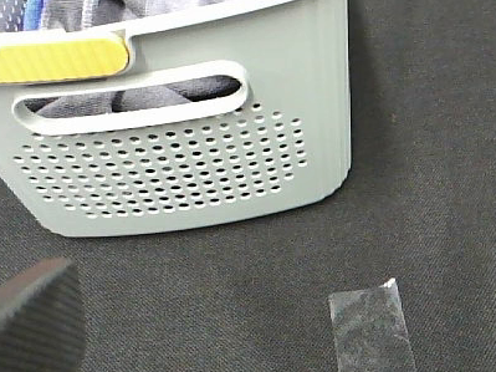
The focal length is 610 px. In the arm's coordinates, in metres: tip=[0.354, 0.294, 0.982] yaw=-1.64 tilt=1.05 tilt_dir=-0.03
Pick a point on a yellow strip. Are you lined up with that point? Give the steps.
Yellow strip: at (27, 61)
Going straight down, the gripper lands: below the picture
Offset right in the picture ≈ -0.138 m
Offset up in the picture ≈ 0.156 m
Picture right, in the arm's axes = (cos(yaw), sin(yaw)) = (cos(-1.64), sin(-1.64)) = (-0.069, -0.998)
Picture up, in the arm's axes = (-sin(yaw), cos(yaw)) = (0.998, -0.069)
Move = offset right × picture right + offset up × picture up = -0.138 × (-0.069, -0.998) + 0.156 × (0.998, -0.069) = (0.165, 0.127) m
Target = tip + move = (0.354, 0.294) + (0.165, 0.127) = (0.519, 0.421) m
Length of the move = √(0.165² + 0.127²) = 0.208 m
Lined up (within 0.02 m)? 0.208 ≥ 0.02, so no
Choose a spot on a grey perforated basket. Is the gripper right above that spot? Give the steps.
Grey perforated basket: at (177, 162)
Going straight down, the gripper lands: below the picture
Offset right in the picture ≈ -0.096 m
Offset up in the picture ≈ 0.172 m
Picture right, in the arm's axes = (cos(yaw), sin(yaw)) = (cos(-1.64), sin(-1.64)) = (-0.069, -0.998)
Picture up, in the arm's axes = (-sin(yaw), cos(yaw)) = (0.998, -0.069)
Move = offset right × picture right + offset up × picture up = -0.096 × (-0.069, -0.998) + 0.172 × (0.998, -0.069) = (0.178, 0.084) m
Target = tip + move = (0.354, 0.294) + (0.178, 0.084) = (0.532, 0.378) m
Length of the move = √(0.178² + 0.084²) = 0.197 m
Lined up (within 0.02 m)? 0.197 ≥ 0.02, so no
